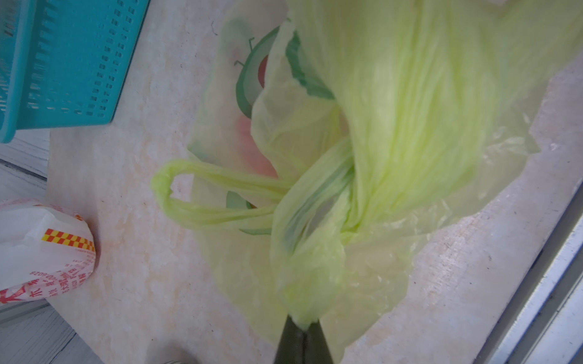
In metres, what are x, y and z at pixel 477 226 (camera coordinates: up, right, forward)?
(-0.032, 0.146, 0.157)

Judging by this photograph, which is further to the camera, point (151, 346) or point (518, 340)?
point (151, 346)

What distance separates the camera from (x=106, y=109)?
11.72 inches

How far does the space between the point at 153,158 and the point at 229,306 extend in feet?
0.690

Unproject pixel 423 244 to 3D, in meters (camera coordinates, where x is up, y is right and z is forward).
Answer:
(-0.049, 0.110, 0.168)

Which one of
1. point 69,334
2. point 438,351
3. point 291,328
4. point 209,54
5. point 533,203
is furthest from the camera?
point 69,334

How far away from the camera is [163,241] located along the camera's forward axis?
0.292 meters

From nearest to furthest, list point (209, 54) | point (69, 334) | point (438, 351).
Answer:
1. point (438, 351)
2. point (209, 54)
3. point (69, 334)

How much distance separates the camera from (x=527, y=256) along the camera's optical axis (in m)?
0.146

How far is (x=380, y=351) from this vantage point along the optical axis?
18.6 centimetres

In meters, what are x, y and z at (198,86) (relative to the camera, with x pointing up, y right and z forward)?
(0.106, -0.111, 0.255)

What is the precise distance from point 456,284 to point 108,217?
0.462m

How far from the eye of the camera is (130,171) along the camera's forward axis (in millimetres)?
310

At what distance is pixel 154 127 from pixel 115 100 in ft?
0.245

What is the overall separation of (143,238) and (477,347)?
1.315ft

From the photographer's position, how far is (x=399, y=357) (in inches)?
7.08

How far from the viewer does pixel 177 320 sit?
0.947 feet

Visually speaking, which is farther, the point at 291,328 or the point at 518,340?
the point at 518,340

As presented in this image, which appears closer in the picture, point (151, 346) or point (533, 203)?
point (533, 203)

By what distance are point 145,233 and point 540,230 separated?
42.5cm

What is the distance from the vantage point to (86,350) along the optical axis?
383 millimetres

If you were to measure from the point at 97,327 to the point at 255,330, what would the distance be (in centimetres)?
34.4

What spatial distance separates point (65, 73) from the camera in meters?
0.243
